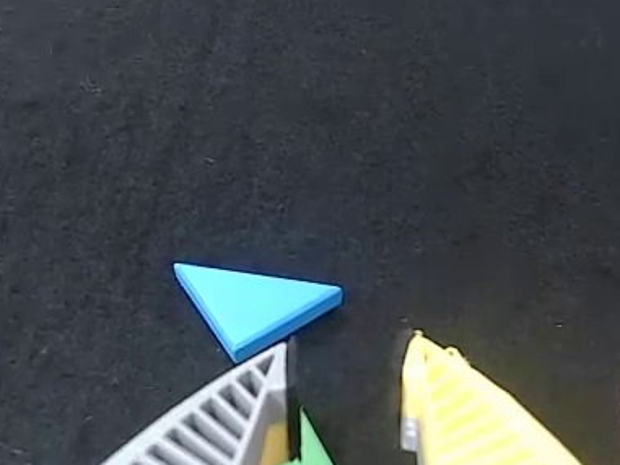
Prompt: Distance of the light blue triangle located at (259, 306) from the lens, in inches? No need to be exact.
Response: 7 in

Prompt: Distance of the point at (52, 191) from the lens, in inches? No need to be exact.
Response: 8 in

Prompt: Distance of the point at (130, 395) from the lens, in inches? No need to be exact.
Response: 7 in

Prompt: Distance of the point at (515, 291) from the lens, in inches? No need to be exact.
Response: 7 in

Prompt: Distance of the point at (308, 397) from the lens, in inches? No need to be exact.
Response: 6 in

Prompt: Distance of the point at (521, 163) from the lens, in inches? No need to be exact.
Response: 8 in

